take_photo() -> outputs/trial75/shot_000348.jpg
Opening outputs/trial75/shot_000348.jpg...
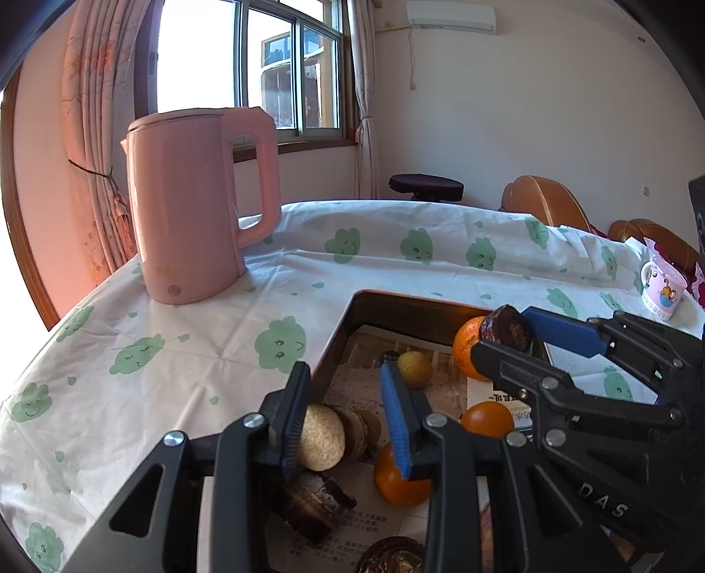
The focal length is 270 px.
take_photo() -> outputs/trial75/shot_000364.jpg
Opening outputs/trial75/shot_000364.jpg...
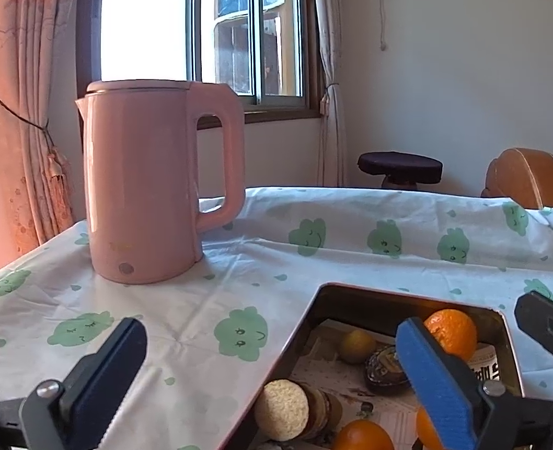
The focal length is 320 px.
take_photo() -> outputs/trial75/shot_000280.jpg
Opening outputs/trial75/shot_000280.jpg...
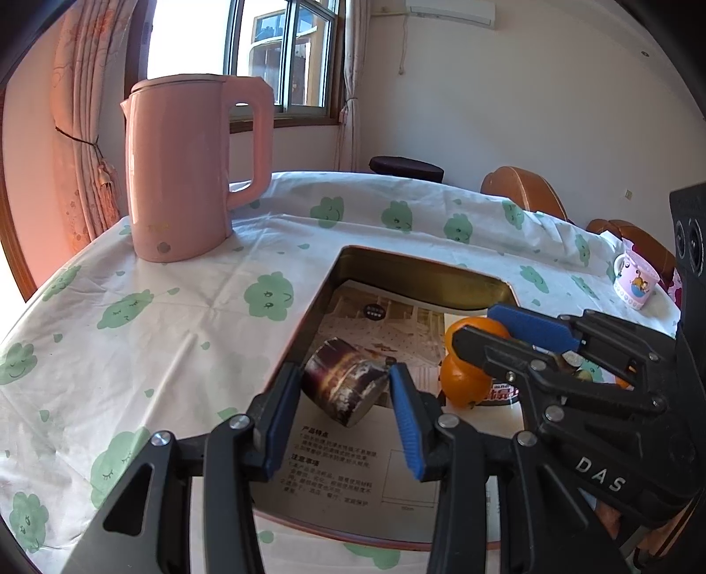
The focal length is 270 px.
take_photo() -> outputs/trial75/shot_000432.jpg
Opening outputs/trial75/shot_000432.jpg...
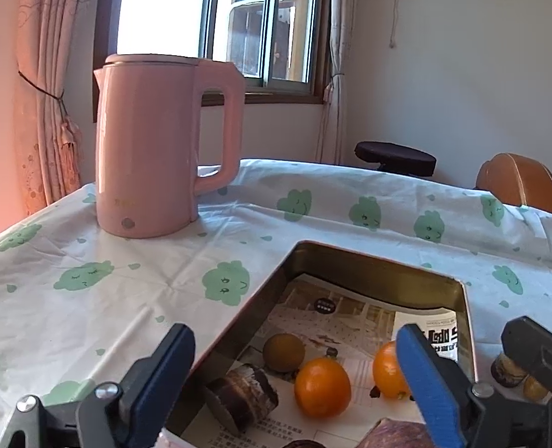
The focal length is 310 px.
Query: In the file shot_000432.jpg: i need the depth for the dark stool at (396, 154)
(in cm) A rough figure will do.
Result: Around 194 cm.
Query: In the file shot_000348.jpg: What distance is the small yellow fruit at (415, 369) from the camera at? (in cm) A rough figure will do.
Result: Looks like 17 cm.
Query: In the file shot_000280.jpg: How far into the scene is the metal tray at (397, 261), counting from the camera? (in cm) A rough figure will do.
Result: Close to 22 cm.
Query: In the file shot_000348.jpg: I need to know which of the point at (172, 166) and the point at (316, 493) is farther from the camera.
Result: The point at (172, 166) is further.
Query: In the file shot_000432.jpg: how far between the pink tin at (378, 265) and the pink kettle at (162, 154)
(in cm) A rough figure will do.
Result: Best guess: 26 cm.
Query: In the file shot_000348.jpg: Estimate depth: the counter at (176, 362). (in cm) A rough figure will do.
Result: 20 cm.
